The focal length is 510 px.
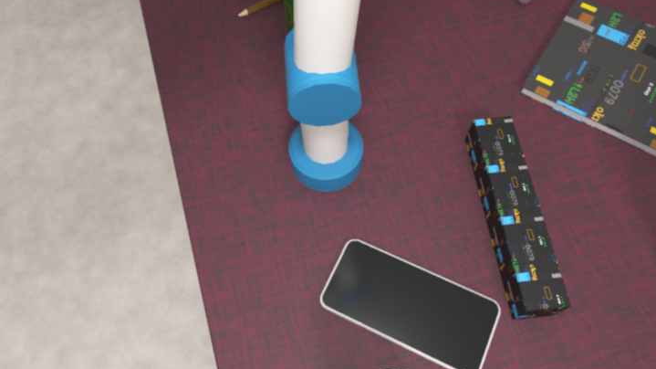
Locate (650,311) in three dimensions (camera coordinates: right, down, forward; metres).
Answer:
(0.290, 0.115, 0.461)

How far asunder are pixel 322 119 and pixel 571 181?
0.279 m

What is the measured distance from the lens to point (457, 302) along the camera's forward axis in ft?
1.510

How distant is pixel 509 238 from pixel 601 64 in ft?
0.838

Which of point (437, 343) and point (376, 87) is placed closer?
point (437, 343)

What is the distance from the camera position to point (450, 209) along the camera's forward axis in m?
0.509

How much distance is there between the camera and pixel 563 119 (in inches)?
21.71

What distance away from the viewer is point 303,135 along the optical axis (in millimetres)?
475

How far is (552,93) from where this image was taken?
0.553 m

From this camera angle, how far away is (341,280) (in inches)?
18.56

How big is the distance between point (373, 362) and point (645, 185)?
12.81 inches

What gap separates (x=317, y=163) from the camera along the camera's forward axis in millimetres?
496

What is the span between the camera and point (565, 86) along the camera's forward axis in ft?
1.825

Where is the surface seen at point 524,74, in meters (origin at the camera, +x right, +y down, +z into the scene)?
(0.221, -0.124, 0.578)

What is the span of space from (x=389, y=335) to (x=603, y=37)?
0.417 meters
